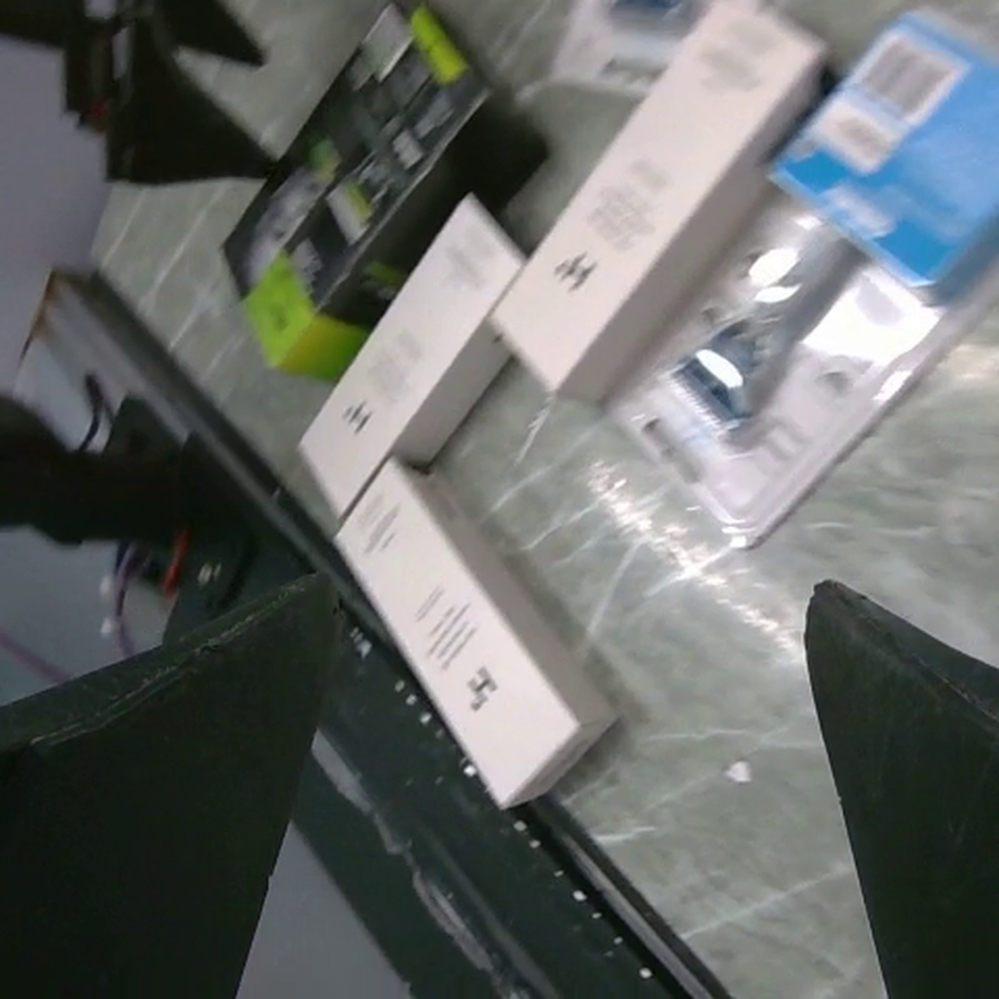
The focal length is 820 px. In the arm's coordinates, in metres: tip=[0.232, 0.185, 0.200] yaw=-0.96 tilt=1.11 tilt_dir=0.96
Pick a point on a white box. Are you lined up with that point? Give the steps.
White box: pixel (517, 698)
Going straight down, the gripper lands at: (871, 599)
Gap right in the picture ~ -0.141 m
Gap up in the picture ~ -0.041 m
Picture right, in the arm's axes = (cos(yaw), sin(yaw)) = (cos(-0.96), sin(-0.96)) = (0.574, -0.819)
Picture up, in the arm's axes = (-sin(yaw), cos(yaw)) = (0.819, 0.574)
Move = gap right * picture right + gap up * picture up = -0.141 * (0.574, -0.819) + (-0.041) * (0.819, 0.574) = (-0.115, 0.092) m
Target = tip + move = (0.232, 0.185) + (-0.115, 0.092) = (0.117, 0.277) m
Length of the move = sqrt((-0.115)**2 + 0.092**2) = 0.147 m
Lined up (within 0.02 m)? 0.147 >= 0.02, so no
